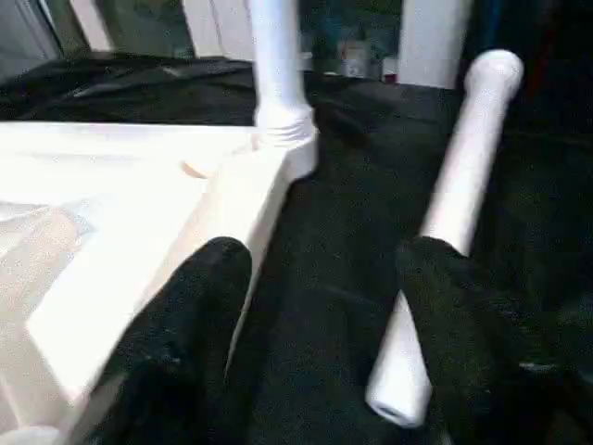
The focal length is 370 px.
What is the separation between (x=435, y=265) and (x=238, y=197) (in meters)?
0.214

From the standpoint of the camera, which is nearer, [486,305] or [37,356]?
[486,305]

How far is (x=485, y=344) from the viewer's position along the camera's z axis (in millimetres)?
68

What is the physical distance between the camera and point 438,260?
87 millimetres

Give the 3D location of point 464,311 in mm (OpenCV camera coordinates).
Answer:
(34, 18, 75)

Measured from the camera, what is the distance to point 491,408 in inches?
2.55

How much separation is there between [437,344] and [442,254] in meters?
0.021

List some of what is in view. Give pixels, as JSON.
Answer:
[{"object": "loose leg", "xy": [445, 232]}]

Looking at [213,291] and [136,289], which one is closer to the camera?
[213,291]

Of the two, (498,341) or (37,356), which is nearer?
(498,341)

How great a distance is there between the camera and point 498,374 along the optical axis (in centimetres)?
6.4

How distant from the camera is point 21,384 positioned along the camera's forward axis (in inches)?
8.61

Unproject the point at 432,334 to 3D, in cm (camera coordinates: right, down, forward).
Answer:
(3.1, 2.5, 8.4)

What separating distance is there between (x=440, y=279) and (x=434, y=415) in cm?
15.4

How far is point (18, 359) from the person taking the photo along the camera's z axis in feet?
0.761

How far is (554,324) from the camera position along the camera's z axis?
0.233 metres

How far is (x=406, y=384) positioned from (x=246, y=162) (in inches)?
8.23

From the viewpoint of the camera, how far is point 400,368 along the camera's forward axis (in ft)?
0.650
